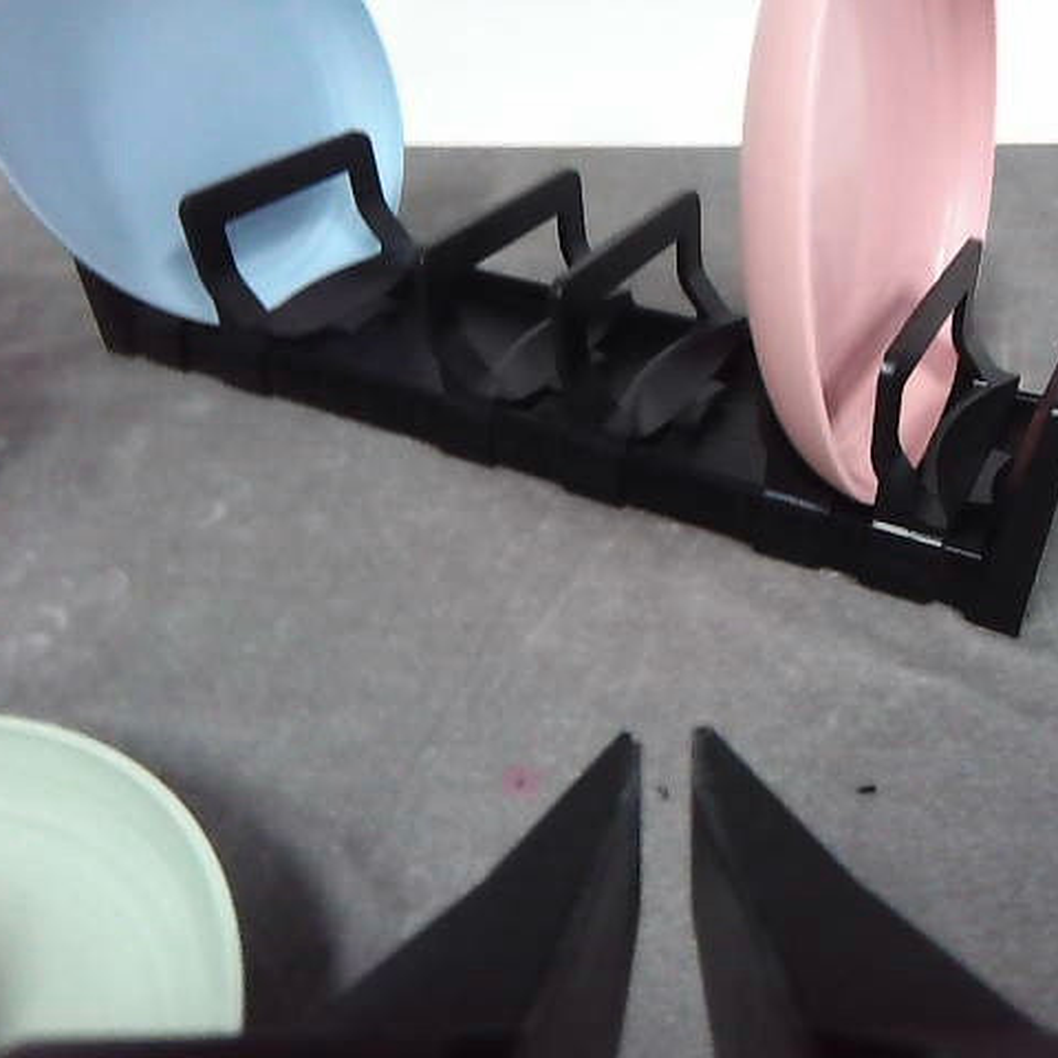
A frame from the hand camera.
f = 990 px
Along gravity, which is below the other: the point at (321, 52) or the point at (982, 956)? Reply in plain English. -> It's the point at (982, 956).
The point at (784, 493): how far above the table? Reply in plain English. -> It's 2 centimeters up.
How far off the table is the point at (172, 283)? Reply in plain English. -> It's 4 centimeters up.
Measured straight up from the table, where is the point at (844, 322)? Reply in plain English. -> It's 6 centimeters up.
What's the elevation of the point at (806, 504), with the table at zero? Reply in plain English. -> It's 2 centimeters up.
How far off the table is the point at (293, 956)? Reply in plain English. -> It's 0 centimeters up.
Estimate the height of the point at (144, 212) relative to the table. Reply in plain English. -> Its height is 6 centimeters.
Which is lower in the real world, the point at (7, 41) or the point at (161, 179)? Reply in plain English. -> The point at (161, 179) is lower.
